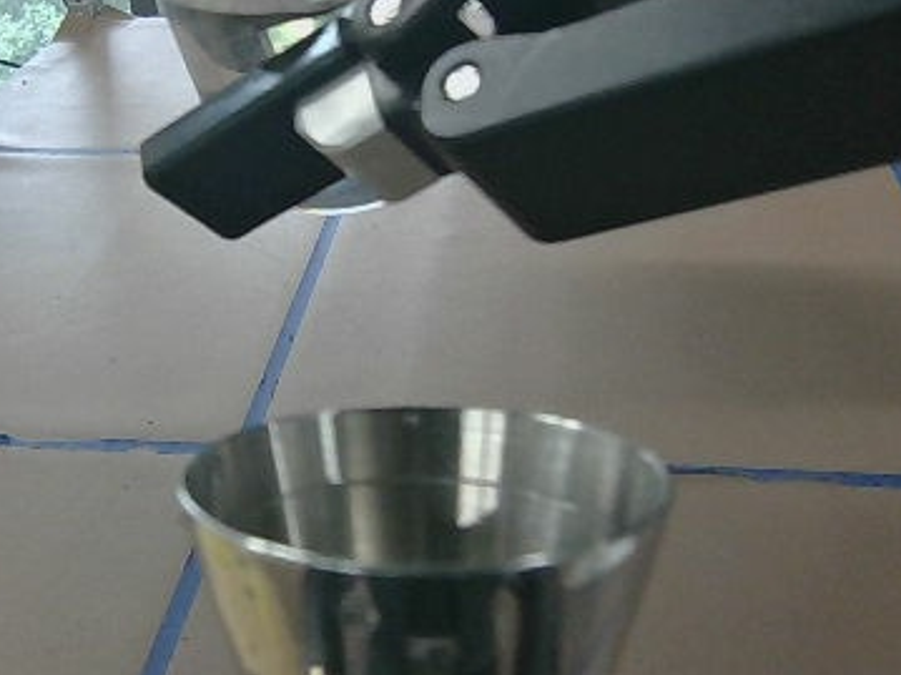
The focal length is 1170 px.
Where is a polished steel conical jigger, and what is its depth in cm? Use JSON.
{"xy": [425, 573], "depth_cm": 17.3}
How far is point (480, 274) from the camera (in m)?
0.754
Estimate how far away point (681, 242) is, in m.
0.771
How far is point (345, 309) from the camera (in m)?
0.729
